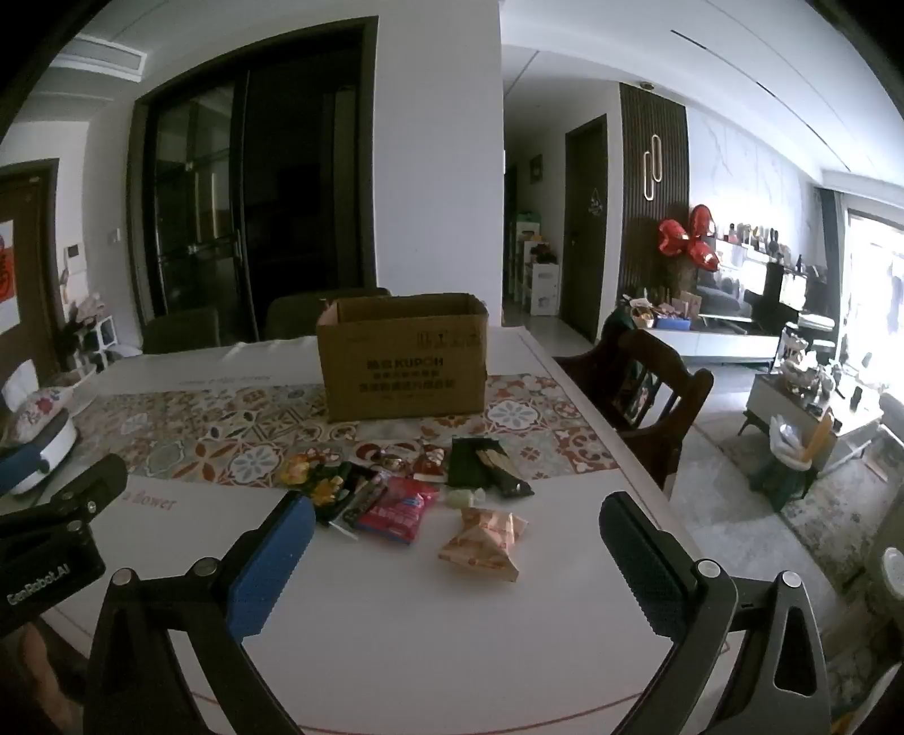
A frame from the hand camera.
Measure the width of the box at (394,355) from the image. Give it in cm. 22.7 centimeters
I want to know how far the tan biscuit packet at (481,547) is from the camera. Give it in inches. 10.5 inches
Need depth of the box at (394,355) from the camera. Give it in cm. 45.7 centimeters
